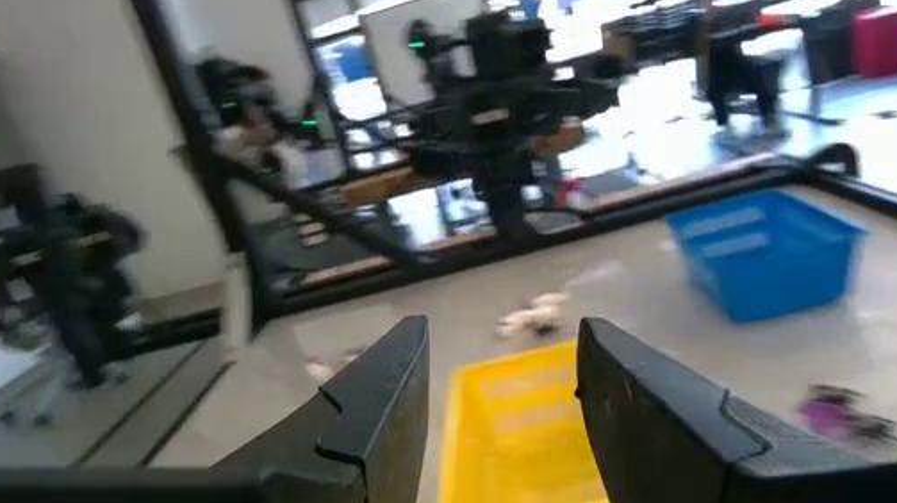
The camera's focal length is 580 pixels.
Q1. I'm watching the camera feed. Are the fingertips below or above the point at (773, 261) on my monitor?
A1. below

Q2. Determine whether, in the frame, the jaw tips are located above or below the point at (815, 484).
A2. above

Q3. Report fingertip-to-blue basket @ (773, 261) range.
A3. 0.389 m

